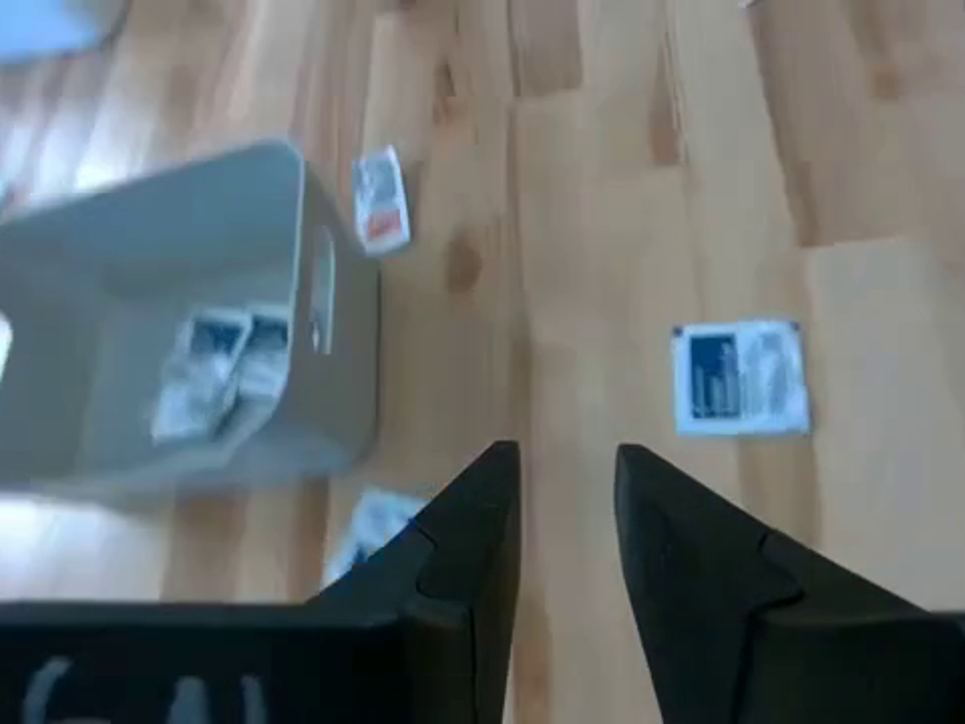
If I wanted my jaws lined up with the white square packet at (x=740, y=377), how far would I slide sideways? Right by 0.082 meters
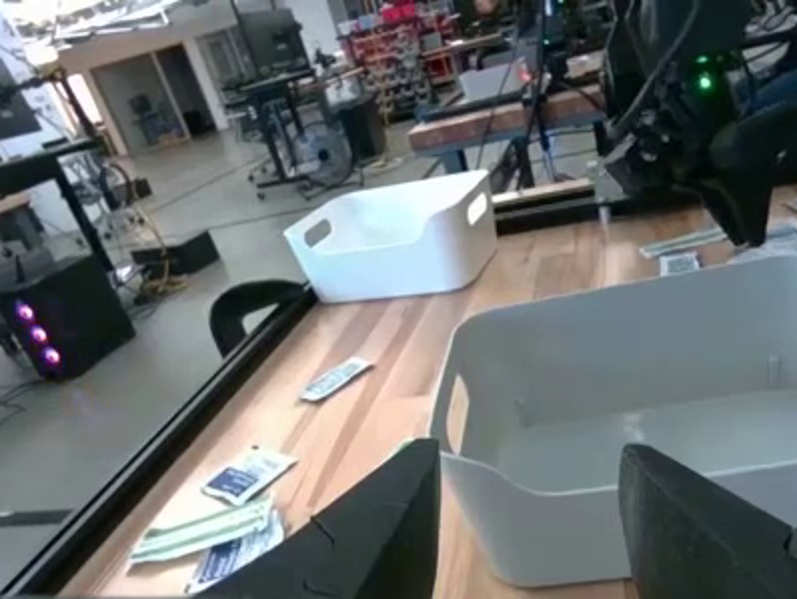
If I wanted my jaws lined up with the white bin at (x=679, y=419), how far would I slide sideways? Right by 0.101 meters
